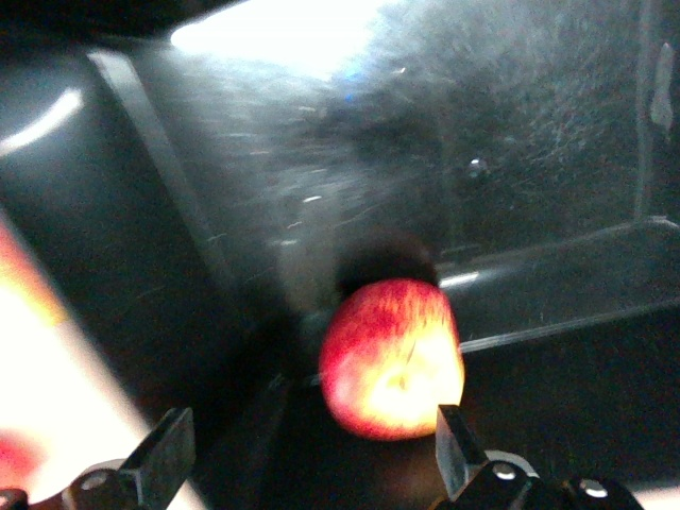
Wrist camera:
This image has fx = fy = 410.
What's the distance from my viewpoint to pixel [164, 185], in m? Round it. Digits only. 0.20
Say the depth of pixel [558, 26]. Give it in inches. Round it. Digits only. 7
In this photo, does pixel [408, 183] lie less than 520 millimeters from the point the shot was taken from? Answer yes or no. Yes
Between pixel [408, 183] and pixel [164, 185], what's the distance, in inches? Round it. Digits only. 5
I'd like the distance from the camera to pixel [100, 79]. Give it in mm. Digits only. 177
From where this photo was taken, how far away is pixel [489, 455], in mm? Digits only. 196
